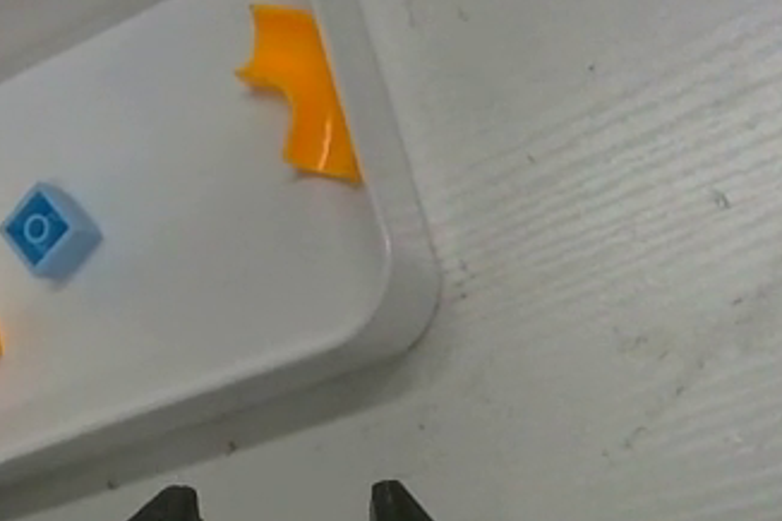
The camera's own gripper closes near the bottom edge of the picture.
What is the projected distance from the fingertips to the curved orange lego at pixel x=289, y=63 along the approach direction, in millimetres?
In the gripper's forward direction, the gap from the tips to the curved orange lego at pixel x=289, y=63 measures 99 millimetres.

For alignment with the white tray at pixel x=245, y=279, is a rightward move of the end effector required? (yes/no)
No.

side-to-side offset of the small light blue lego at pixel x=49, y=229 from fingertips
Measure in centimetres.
Relative to the jaws, the side-to-side position of the small light blue lego at pixel x=49, y=229 is 5.5 centimetres left.

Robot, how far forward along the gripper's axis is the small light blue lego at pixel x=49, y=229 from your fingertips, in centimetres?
Moving straight along its axis, the tool tip reaches the level of the small light blue lego at pixel x=49, y=229 after 8.5 centimetres.

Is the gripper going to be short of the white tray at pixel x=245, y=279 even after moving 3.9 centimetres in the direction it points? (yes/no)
Yes.

